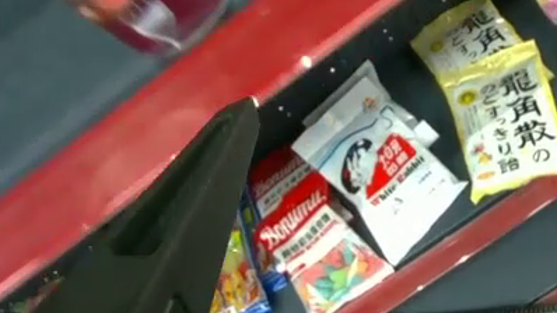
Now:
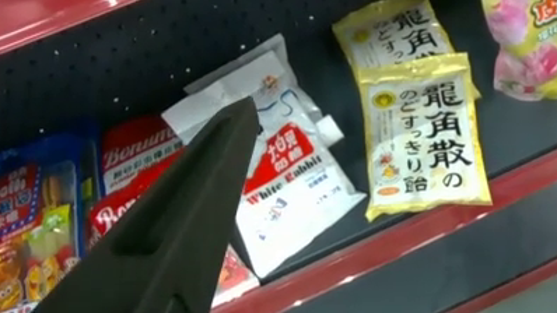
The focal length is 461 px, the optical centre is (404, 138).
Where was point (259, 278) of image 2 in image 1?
[393, 267]
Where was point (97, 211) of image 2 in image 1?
[259, 232]
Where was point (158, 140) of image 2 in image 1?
[291, 168]
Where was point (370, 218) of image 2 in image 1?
[475, 201]
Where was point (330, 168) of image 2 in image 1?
[433, 164]
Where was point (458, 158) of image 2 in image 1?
[542, 135]
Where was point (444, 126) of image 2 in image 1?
[524, 109]
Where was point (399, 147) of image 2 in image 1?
[488, 135]
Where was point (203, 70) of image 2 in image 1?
[313, 104]
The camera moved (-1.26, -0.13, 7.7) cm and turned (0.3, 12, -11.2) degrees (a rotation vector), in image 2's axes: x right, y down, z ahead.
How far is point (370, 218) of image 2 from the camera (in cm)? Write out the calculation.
Match in image 1: (475, 201)
Lens distortion: small
With the camera's turn undone = (475, 201) rotated by (-0.3, -12, 11.2) degrees = (365, 206)
Disparity in y = 206 - 218 = -12 px
Pixels from centre = 206 - 138 = 68 px
Depth = (focal length * move down - pixels from centre * move ahead) / disparity = (461 * (-0.13) - 68 * 7.7) / (-12) = (-59.93 - 523.6) / (-12) = -583.53 / (-12) = 48.6 cm
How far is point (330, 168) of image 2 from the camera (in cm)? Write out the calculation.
Match in image 1: (433, 164)
Lens distortion: small
With the camera's turn undone = (433, 164) rotated by (-0.3, -12, 11.2) degrees = (331, 162)
Disparity in y = 162 - 168 = -6 px, too small to triangulate
Estimated depth: about 49.4 cm
